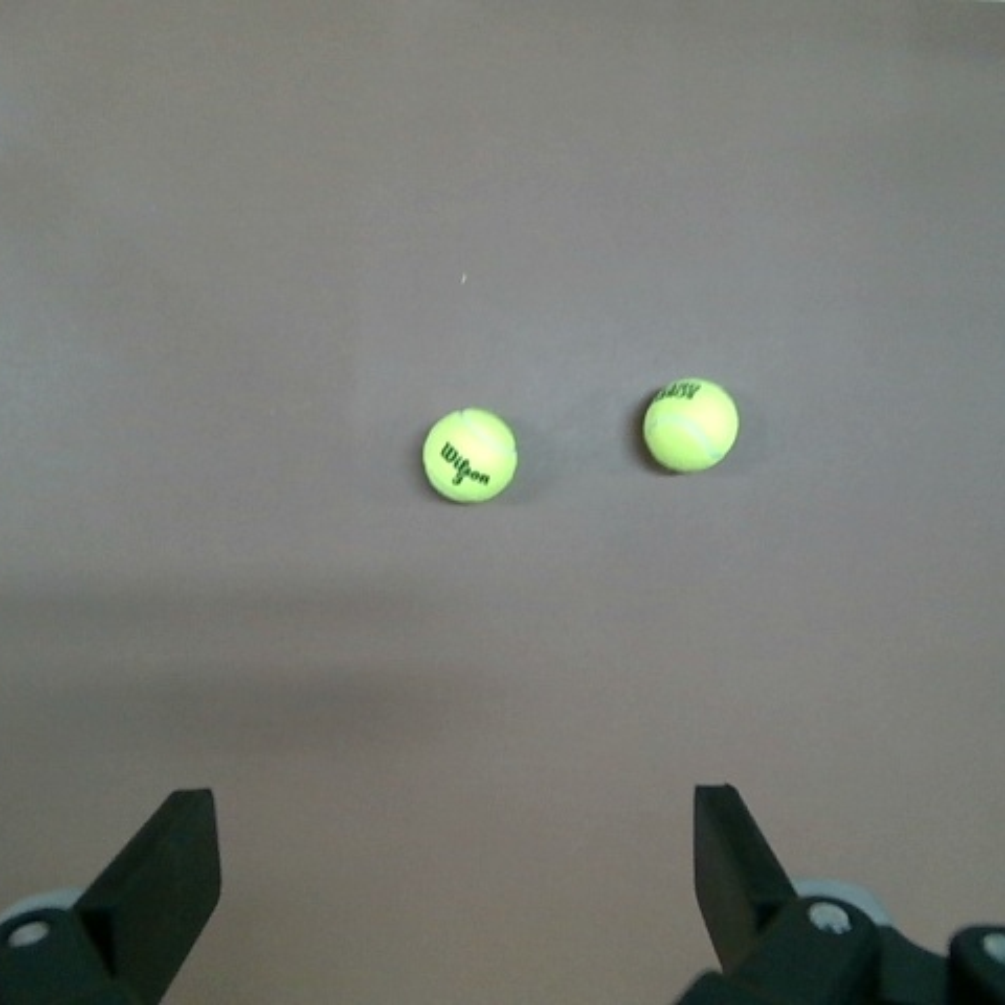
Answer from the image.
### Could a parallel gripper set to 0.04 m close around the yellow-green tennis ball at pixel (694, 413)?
Nope.

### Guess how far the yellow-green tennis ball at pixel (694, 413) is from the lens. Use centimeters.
57.6

